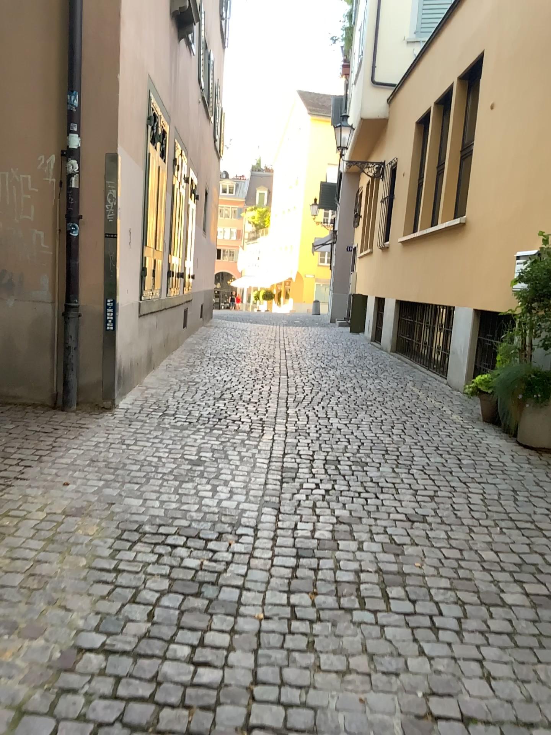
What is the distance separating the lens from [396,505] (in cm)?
342

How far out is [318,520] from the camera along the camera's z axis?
318 cm

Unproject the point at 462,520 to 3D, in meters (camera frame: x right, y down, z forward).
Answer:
(1.00, 0.85, 3.26)

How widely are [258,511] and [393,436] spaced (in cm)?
191

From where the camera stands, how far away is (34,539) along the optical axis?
2.69 metres

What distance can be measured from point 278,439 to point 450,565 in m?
2.04

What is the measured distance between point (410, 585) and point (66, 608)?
134 cm

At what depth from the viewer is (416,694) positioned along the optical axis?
1838mm

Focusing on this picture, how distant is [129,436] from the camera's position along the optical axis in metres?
4.34

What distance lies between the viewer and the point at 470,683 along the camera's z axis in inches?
75.2

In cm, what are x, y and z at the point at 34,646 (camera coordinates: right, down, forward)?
(-77, 92, 196)

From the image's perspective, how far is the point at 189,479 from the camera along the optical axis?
11.9 feet

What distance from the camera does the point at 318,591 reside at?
2445 millimetres

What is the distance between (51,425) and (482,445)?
10.7ft

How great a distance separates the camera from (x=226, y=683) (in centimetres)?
186

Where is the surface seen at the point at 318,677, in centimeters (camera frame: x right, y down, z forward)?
(14, 99, 190)

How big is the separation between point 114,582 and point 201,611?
384 mm
